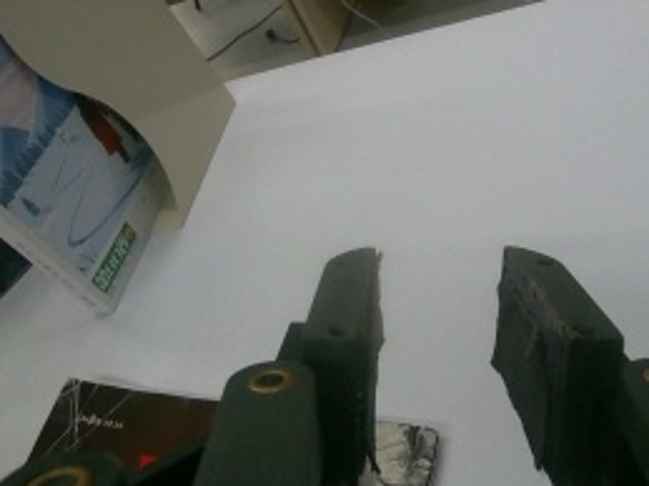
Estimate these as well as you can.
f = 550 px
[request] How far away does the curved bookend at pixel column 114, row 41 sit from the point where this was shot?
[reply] 348 millimeters
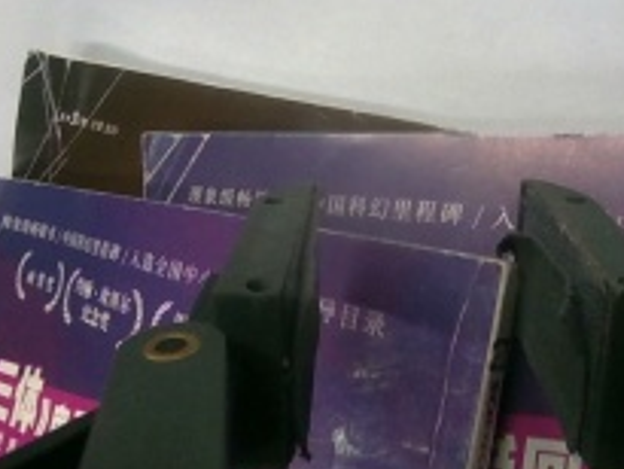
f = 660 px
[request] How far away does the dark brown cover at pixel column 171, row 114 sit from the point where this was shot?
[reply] 185 millimeters
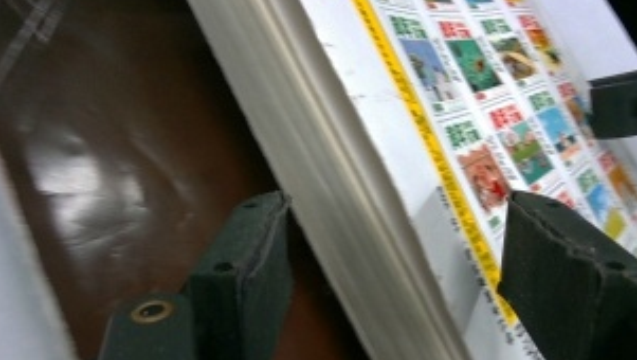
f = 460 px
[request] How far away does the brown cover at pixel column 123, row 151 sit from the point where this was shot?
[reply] 124 millimeters
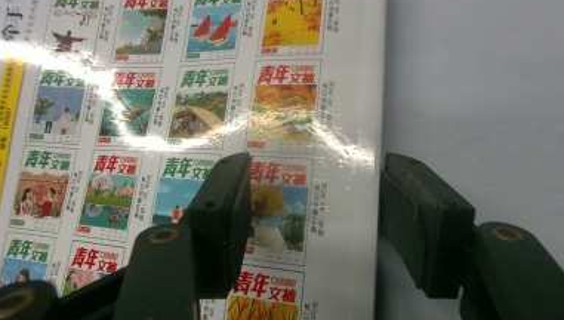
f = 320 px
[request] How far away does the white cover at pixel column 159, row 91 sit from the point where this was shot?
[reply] 133 millimeters
